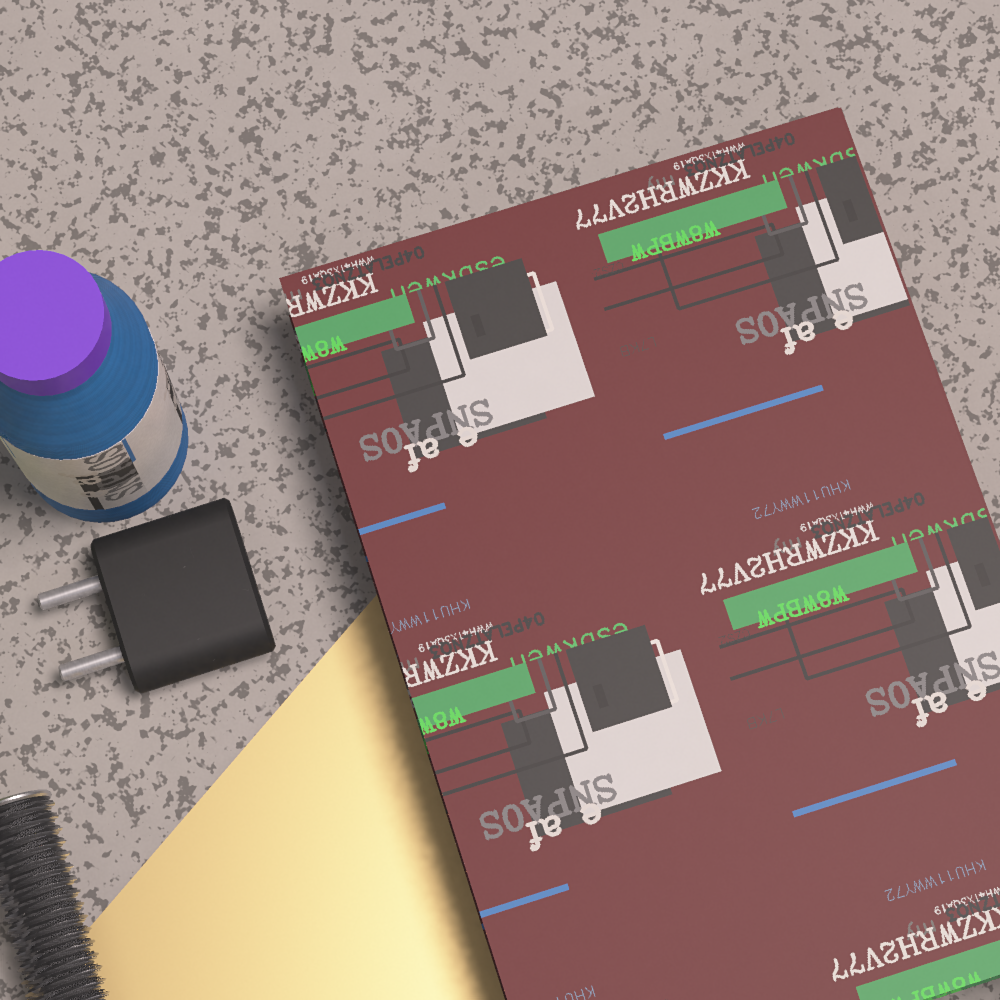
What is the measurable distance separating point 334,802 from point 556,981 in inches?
3.12

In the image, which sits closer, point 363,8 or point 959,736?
point 959,736

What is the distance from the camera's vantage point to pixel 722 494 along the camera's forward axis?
0.741m

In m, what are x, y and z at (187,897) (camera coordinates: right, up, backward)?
(-0.077, -0.098, -0.753)

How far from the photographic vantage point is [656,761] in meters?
0.726

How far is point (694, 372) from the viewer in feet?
2.454

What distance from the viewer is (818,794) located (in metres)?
0.724

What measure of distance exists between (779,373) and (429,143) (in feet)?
0.388

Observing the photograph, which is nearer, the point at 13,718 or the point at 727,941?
the point at 727,941

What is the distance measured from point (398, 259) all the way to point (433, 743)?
0.122 metres

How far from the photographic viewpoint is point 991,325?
2.577 feet

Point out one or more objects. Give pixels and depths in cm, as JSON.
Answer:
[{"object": "charger", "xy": [173, 598], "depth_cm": 75.4}]

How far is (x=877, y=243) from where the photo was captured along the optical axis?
2.478ft

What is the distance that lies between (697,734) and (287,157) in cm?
19.2

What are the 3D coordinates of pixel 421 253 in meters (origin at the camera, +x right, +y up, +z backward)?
(-0.020, 0.061, -0.756)

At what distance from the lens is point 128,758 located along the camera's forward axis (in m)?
0.761

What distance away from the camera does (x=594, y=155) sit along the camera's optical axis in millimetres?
797
